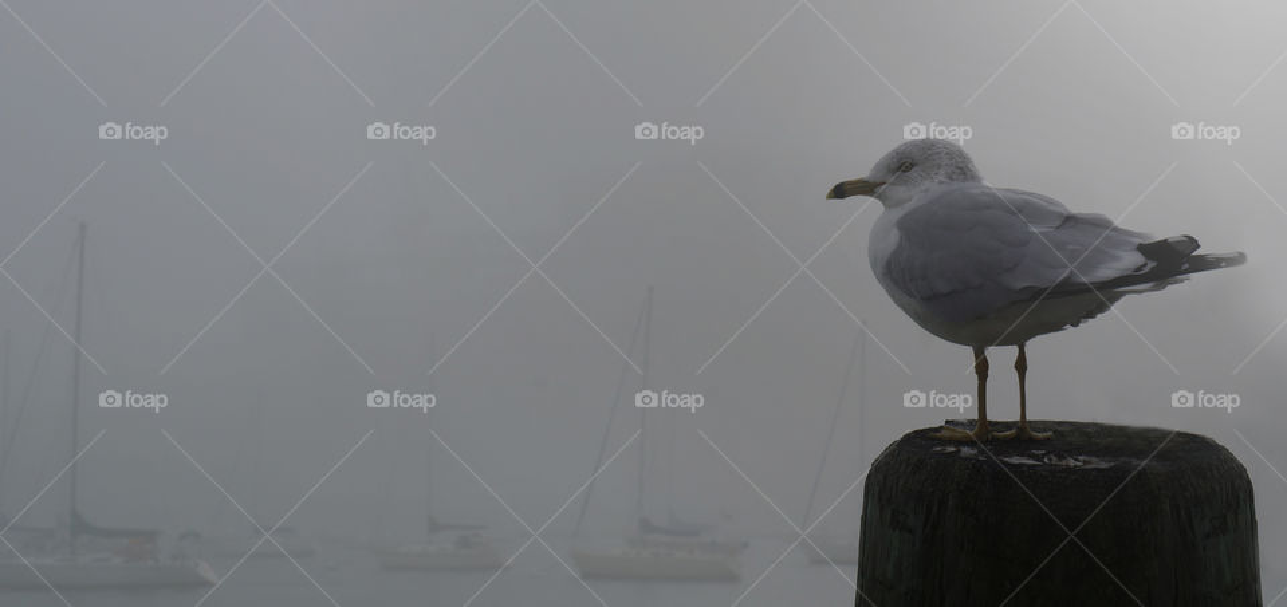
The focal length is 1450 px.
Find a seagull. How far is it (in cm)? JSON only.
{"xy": [1000, 260], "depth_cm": 138.8}
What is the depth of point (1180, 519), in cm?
113.3
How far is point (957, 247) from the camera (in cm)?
140.4
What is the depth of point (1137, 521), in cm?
112.3
